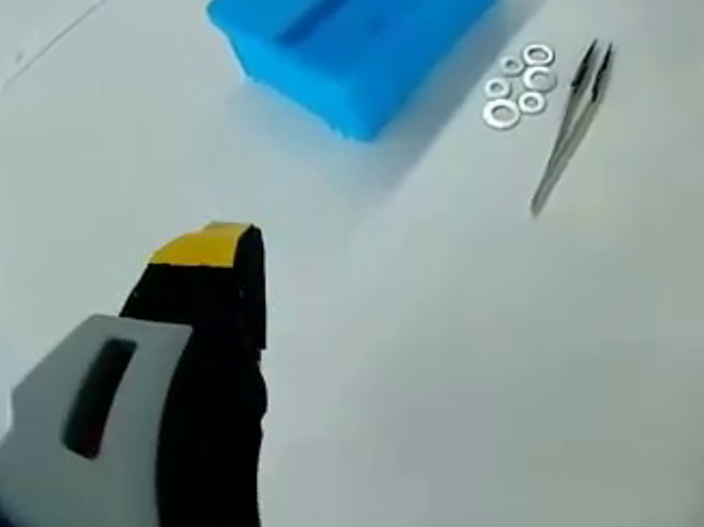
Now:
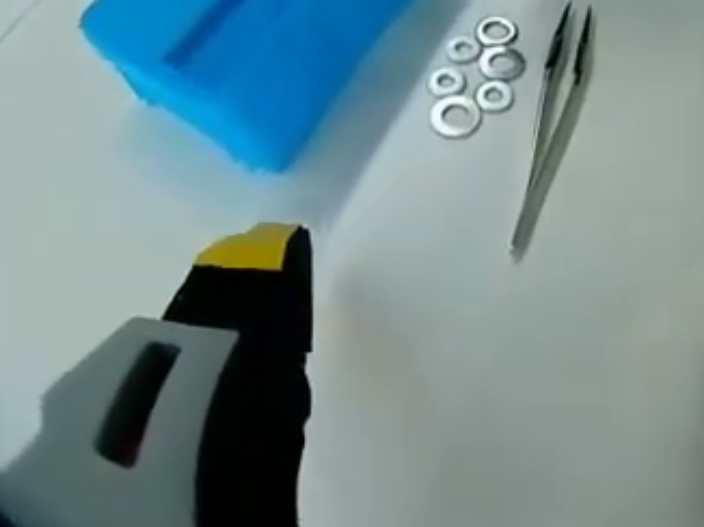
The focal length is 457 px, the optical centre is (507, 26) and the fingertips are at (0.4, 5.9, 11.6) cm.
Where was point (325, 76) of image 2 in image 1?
[407, 73]
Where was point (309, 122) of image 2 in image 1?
[393, 106]
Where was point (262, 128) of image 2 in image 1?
[359, 105]
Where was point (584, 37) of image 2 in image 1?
[603, 67]
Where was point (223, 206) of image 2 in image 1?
[321, 164]
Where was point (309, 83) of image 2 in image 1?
[396, 76]
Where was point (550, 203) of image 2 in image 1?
[560, 186]
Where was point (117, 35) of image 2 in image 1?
[240, 19]
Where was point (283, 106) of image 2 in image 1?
[376, 91]
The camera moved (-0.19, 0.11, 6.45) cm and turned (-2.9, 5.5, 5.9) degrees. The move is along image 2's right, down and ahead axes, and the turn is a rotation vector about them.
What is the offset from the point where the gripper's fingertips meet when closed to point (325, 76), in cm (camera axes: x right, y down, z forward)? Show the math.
Match in image 1: (407, 73)
Lens distortion: too large to triangulate
Depth by eye: about 16.6 cm
Right of the camera: about -7.1 cm
Down from the camera: about 1.9 cm
Offset = (right, down, depth) - fingertips = (-7.1, 1.9, 16.6) - (0.4, 5.9, 11.6) = (-7.5, -4.0, 5.0) cm
Between the fingers? no
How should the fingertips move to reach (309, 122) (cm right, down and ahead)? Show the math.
Match in image 1: (393, 106)
Lens distortion: too large to triangulate
Depth by eye: about 16.2 cm
Right of the camera: about -7.6 cm
Down from the camera: about 3.7 cm
Offset = (right, down, depth) - fingertips = (-7.6, 3.7, 16.2) - (0.4, 5.9, 11.6) = (-8.0, -2.2, 4.6) cm
Between the fingers? no
